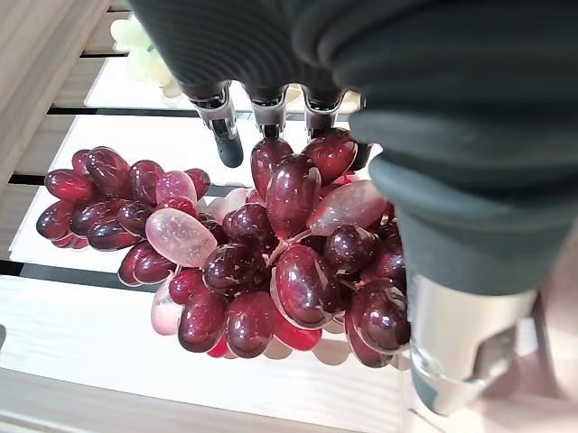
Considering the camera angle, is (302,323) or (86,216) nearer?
(302,323)

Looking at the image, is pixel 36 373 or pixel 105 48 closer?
pixel 36 373

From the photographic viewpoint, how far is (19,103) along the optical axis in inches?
9.27

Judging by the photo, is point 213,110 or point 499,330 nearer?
point 499,330

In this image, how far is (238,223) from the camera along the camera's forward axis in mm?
124

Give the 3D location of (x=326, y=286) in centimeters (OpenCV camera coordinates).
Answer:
(1.1, 1.9, 10.2)

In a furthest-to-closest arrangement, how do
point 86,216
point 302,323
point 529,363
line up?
1. point 86,216
2. point 302,323
3. point 529,363

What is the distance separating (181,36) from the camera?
0.217 ft

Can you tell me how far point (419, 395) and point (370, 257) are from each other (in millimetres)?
47

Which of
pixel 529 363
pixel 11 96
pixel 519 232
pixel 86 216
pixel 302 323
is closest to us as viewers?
pixel 519 232

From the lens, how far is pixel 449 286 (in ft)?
0.210

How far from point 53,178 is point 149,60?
0.148m

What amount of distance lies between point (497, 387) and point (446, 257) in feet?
0.156

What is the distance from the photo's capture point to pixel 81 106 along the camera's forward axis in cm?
25.4

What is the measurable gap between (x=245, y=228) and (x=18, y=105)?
0.262 m

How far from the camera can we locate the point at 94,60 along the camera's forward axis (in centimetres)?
27.3

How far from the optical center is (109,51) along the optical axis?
0.922ft

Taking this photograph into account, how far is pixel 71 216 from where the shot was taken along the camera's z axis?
0.161 m

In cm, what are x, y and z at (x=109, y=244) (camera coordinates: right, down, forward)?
(-10.0, 0.5, 15.3)

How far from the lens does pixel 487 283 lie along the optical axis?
0.060 metres

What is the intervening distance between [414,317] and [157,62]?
287 mm

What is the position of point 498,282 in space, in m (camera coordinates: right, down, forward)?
(0.043, 0.010, 0.060)

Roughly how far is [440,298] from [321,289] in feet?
0.138
